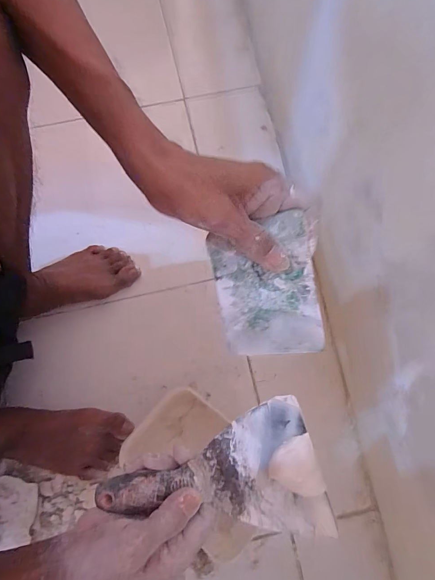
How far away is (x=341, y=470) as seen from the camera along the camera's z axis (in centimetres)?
47.7

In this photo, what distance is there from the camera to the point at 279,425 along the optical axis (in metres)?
0.247

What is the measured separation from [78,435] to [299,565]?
375 millimetres

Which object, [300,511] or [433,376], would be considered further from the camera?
[433,376]

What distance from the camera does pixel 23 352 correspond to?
1.452ft

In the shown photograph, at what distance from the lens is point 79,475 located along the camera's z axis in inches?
18.38

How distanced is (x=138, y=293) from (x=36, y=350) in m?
0.194

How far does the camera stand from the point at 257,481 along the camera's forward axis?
246 mm

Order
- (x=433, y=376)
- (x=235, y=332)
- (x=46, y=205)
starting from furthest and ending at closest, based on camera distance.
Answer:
1. (x=46, y=205)
2. (x=433, y=376)
3. (x=235, y=332)

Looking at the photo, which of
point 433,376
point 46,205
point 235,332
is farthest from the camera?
point 46,205

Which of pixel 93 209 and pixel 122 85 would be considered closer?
pixel 122 85

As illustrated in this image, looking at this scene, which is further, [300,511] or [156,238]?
[156,238]

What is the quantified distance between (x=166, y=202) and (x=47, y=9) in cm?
14.1

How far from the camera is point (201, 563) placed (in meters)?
0.443

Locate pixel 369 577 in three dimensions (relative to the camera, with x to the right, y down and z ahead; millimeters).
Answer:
(222, 420, 460)

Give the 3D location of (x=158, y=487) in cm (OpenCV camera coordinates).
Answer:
(-5.0, 16.6, 26.3)

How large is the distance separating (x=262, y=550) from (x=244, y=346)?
0.387 metres

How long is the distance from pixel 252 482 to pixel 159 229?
0.471 metres

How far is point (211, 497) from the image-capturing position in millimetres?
256

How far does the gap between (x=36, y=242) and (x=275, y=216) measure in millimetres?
502

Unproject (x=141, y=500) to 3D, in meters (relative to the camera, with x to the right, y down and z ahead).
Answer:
(-0.064, 0.178, 0.264)

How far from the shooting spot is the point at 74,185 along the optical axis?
0.584 meters

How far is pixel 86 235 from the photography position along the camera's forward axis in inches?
23.59
